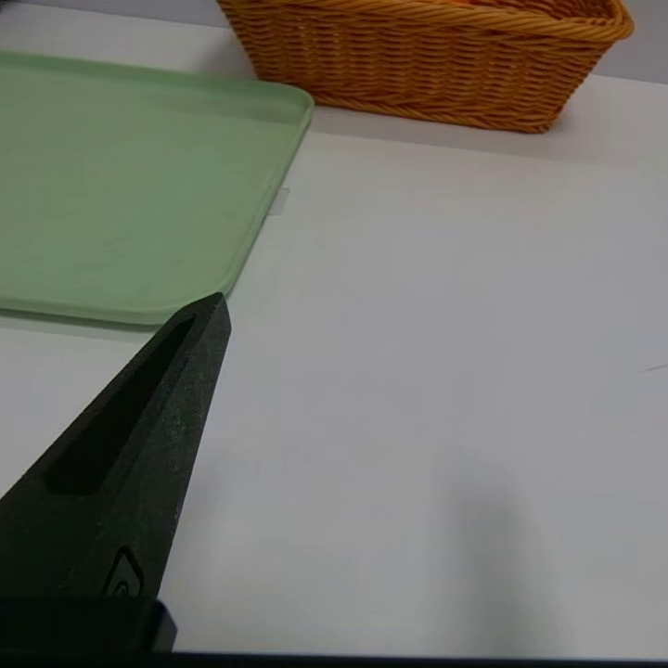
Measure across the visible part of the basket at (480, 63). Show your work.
Actual size ≈ 24.0 cm
Edge pixels: (254, 66), (593, 66)
Apparent size = 593 - 254 = 339 px
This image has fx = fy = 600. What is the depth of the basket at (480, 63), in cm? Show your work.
Depth = focal length * actual size / apparent size = 600 * 24.0 / 339 = 42.5 cm
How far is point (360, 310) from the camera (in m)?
0.283
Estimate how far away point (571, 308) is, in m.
0.300
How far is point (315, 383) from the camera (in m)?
0.246
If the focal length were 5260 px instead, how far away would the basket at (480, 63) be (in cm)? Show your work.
Depth = focal length * actual size / apparent size = 5260 * 24.0 / 339 = 372.4 cm
